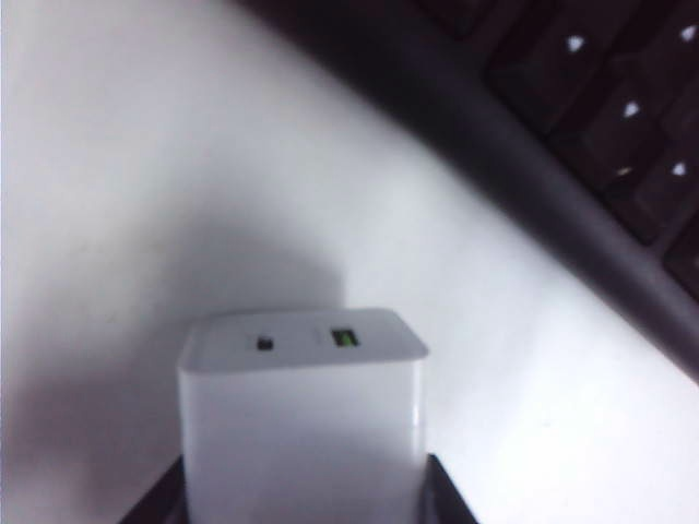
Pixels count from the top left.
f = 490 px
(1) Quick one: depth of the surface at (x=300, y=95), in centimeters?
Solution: 9.9cm
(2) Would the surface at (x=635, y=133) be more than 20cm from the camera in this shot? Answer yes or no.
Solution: no
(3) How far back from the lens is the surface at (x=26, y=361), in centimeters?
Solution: 9.2cm
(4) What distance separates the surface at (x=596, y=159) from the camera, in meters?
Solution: 0.090m
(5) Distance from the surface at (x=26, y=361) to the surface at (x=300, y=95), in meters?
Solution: 0.072m
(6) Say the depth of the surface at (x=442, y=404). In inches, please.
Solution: 5.1in
